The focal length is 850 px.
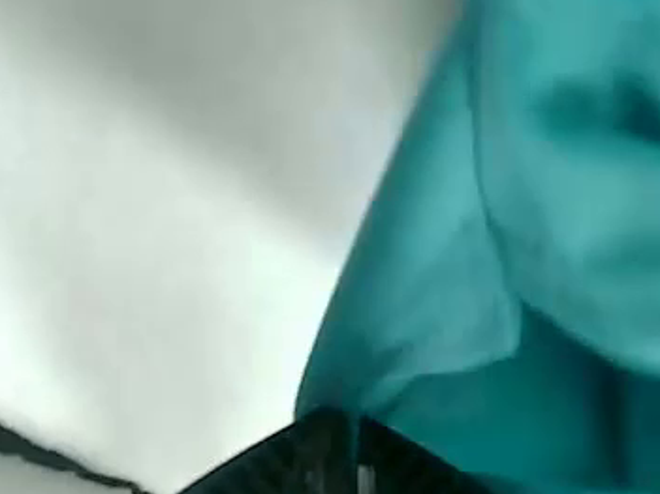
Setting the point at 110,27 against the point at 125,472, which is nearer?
the point at 110,27

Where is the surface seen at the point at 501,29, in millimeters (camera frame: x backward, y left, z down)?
(-116, -23, -29)

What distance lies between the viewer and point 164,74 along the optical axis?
0.147 m

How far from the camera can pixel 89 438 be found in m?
0.220

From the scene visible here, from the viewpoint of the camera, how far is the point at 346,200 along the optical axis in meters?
0.151

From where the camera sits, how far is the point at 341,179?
0.488 feet

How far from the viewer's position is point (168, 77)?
0.147 meters

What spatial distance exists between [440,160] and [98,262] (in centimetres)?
8.3

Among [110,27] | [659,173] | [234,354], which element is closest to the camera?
[659,173]

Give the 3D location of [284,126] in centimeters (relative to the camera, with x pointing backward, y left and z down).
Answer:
(-14.6, 0.7, -2.0)

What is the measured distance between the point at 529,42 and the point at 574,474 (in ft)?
0.239

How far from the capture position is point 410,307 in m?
0.137

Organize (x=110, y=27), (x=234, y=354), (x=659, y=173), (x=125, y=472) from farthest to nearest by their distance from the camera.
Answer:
(x=125, y=472) > (x=234, y=354) > (x=110, y=27) > (x=659, y=173)

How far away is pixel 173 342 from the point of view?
0.620ft

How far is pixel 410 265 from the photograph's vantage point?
0.135 meters

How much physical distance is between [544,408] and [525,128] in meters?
0.050

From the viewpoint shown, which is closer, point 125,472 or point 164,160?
point 164,160

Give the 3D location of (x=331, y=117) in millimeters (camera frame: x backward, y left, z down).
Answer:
(-142, 0, -21)

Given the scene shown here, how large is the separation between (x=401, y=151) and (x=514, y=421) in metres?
0.050

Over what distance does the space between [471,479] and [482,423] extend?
2.8 centimetres

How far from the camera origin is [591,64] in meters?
0.116

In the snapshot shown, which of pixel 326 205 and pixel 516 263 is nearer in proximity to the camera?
pixel 516 263

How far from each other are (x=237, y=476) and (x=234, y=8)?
0.232 ft
